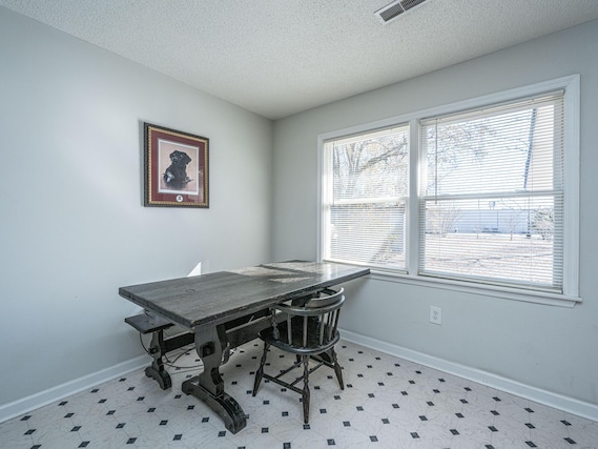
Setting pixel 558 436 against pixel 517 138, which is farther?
pixel 517 138

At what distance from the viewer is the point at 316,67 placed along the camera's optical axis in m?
2.35

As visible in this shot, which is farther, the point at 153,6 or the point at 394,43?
the point at 394,43

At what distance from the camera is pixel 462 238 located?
229 cm

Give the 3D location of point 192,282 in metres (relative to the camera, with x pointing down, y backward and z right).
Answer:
(0.44, -2.09, -0.80)

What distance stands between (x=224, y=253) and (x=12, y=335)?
1.66m

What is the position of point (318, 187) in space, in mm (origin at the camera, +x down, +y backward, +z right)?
(-419, -3154, 228)

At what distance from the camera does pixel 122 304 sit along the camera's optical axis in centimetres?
225

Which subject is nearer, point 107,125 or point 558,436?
point 558,436

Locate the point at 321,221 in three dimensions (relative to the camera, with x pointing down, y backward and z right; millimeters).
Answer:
(-35, -3140, 251)

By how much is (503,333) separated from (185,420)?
2315mm

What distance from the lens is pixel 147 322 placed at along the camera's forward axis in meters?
2.06

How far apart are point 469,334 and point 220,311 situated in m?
1.99

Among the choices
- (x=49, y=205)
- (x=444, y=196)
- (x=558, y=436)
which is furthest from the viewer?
(x=444, y=196)

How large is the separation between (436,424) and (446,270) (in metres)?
1.15

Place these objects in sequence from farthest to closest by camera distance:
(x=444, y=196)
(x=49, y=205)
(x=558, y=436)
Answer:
(x=444, y=196), (x=49, y=205), (x=558, y=436)

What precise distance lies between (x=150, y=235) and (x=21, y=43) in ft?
4.89

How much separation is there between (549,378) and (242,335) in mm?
2211

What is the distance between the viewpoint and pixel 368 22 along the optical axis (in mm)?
1819

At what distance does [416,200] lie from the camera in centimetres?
248

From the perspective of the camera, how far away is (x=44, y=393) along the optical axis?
73.6 inches

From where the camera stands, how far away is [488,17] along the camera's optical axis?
1.76 m

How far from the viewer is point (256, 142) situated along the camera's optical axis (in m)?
3.41
